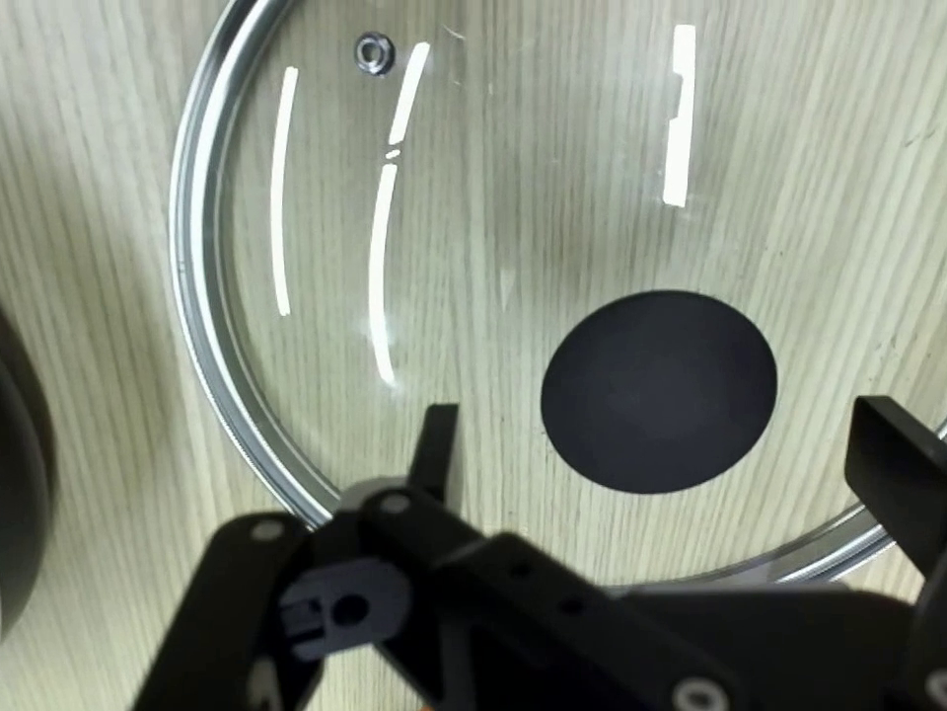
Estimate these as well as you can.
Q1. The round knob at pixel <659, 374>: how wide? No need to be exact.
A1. 6 centimetres.

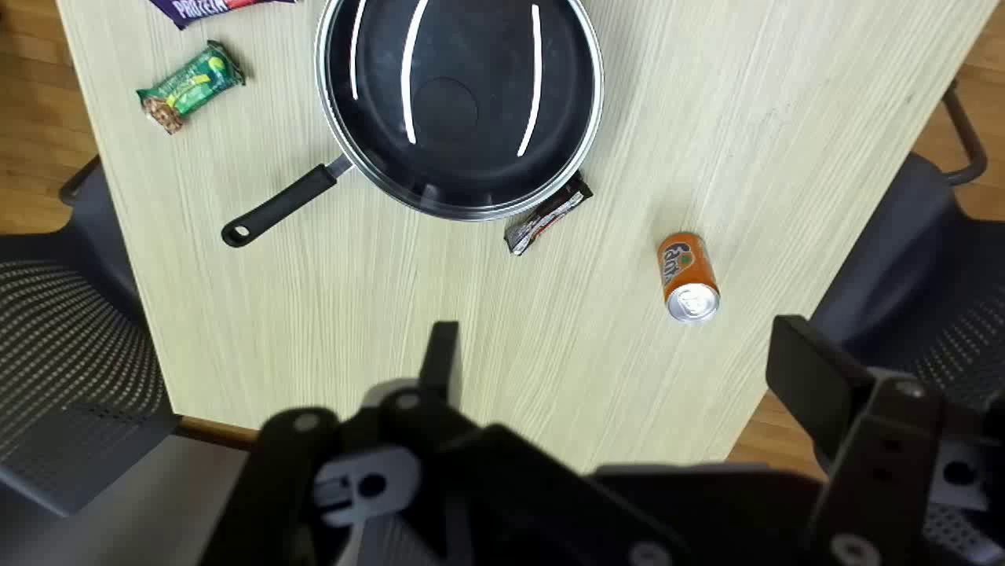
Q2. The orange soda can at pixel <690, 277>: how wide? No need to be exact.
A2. 5 centimetres.

